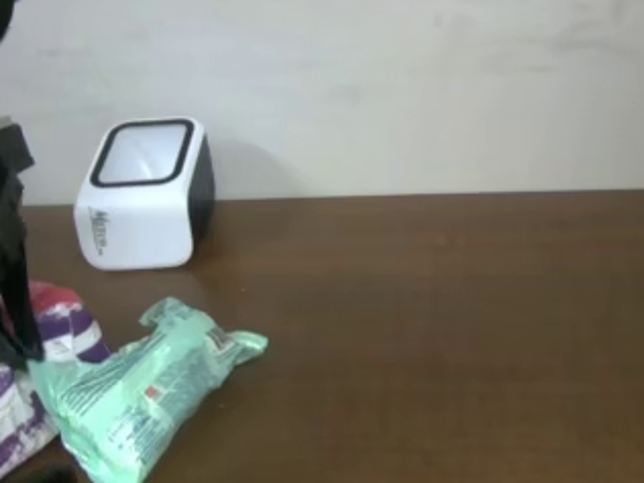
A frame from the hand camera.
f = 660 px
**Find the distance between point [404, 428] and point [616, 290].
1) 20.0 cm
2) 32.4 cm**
1)

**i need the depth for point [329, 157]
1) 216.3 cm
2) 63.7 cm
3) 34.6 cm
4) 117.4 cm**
2)

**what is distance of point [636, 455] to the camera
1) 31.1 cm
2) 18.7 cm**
1)

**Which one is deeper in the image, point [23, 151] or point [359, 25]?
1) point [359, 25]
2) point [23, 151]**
1)

